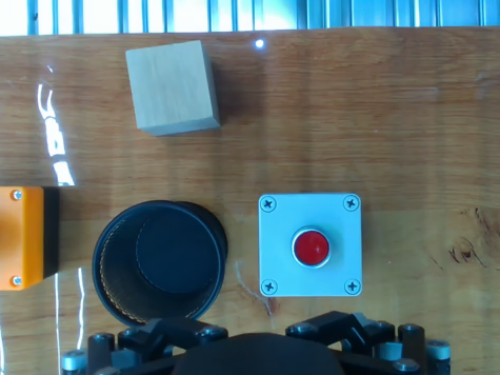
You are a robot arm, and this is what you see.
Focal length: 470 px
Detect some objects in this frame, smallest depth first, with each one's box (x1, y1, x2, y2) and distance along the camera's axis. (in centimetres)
white box with red button: [258, 193, 362, 297], 32.7 cm
wooden block: [126, 41, 220, 136], 36.3 cm
black cup: [93, 201, 227, 327], 41.5 cm

